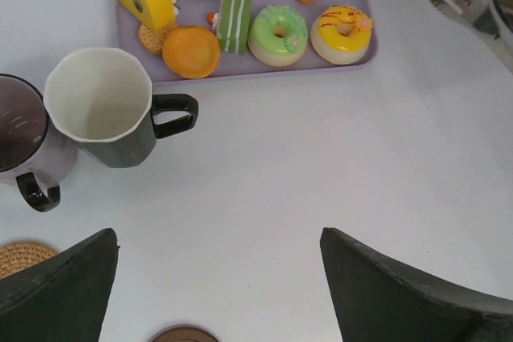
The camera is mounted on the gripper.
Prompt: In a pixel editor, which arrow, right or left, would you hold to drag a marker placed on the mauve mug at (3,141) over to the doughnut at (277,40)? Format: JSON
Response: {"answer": "right"}

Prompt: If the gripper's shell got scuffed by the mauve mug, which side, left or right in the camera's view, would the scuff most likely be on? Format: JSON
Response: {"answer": "left"}

